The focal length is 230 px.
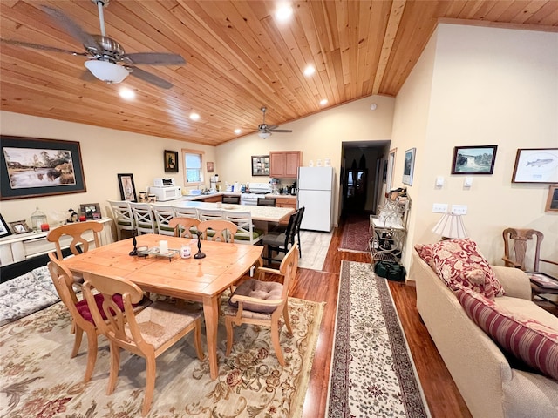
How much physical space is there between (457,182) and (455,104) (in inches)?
34.4

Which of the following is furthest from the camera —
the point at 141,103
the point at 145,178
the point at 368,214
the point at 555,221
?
the point at 368,214

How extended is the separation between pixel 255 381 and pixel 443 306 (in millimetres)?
1501

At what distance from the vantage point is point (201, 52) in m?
2.32

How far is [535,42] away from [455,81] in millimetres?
768

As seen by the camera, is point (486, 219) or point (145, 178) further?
point (145, 178)

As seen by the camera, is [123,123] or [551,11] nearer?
[551,11]

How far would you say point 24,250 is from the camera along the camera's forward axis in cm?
279

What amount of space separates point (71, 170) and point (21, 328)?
233 centimetres

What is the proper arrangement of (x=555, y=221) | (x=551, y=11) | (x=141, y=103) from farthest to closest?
(x=141, y=103)
(x=555, y=221)
(x=551, y=11)

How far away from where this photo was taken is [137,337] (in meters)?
1.33

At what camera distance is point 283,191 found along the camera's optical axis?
6.23 metres

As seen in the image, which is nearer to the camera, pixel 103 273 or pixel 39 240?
pixel 103 273

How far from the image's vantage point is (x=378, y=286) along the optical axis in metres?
2.98

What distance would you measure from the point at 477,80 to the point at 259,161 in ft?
16.0

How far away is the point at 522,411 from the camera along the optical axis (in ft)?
3.31

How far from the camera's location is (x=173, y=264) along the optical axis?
1942 millimetres

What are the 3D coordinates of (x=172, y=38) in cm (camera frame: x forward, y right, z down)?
(206, -98, -156)

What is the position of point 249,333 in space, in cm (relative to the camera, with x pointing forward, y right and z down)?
(215, -28, 118)

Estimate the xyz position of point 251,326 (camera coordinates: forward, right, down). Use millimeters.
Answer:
(2248, -274, 1169)

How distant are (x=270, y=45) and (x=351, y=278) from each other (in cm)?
305

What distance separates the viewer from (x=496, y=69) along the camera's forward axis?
2.38 m

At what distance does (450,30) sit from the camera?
2.38 meters
